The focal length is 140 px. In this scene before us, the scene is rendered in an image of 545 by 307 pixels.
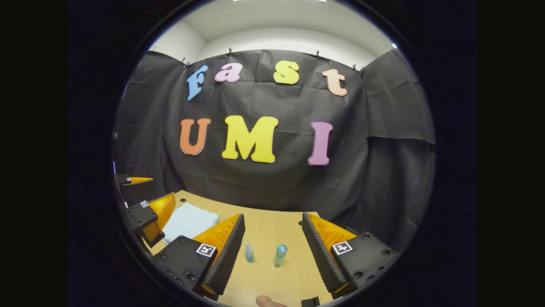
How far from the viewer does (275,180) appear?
0.827 metres

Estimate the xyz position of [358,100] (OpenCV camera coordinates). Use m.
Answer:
(0.719, -0.524, 0.866)

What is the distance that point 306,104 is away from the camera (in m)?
0.835

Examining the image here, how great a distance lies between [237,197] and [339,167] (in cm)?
74.3

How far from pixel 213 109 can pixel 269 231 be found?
39.27 inches

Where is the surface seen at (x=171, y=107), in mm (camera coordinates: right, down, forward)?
(-959, -523, 916)

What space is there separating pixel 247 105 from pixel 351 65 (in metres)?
1.164

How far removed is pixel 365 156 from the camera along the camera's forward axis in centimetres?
84.9

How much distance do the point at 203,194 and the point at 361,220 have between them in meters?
1.283

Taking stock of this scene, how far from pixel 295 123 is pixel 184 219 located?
93.7cm

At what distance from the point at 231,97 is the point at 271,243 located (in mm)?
1048

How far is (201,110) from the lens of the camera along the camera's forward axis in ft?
2.970

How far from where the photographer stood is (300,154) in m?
0.808

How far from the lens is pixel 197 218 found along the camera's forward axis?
0.564m

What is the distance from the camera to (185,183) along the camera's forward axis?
94.4cm

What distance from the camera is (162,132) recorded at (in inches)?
36.06

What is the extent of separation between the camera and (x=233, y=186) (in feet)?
2.843

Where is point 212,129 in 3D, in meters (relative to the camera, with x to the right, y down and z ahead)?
(-0.442, -0.217, 0.898)
